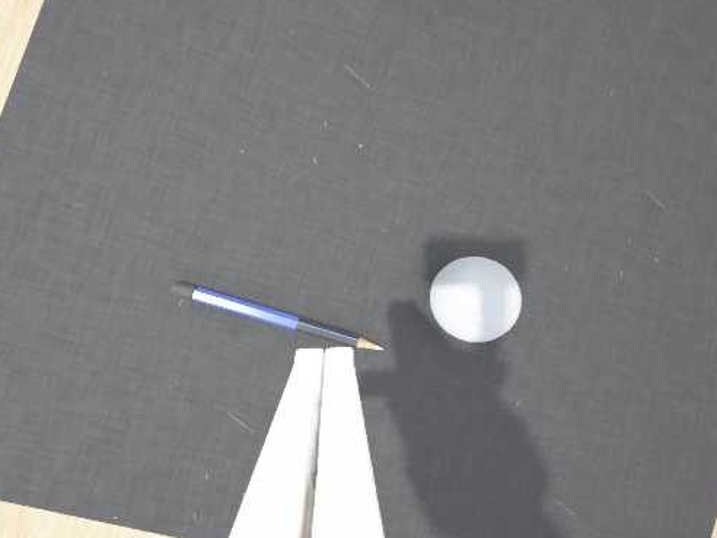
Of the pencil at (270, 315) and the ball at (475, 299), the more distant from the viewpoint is the pencil.
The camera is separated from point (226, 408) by 215 millimeters.
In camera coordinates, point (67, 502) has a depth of 201 millimeters.
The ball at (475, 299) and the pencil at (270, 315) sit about 132 millimeters from each other.
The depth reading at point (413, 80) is 234 millimeters.
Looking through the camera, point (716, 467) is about 269 millimeters away.
